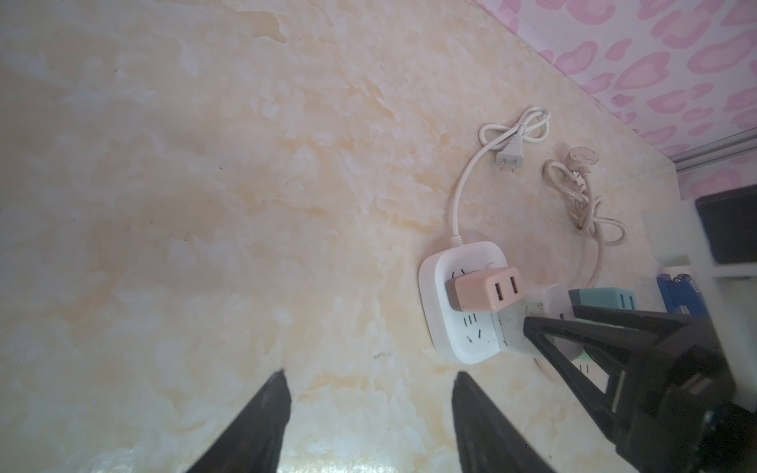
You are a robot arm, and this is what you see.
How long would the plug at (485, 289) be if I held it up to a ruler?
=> Estimated 0.060 meters.
